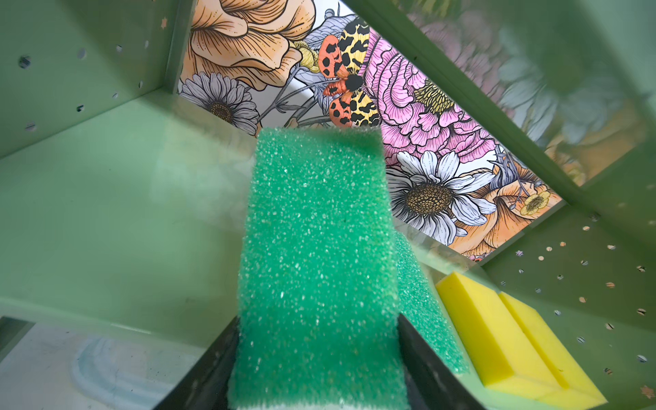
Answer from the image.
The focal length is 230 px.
Fingertips to the green sponge at [324, 201]: how far?
~5.0 centimeters

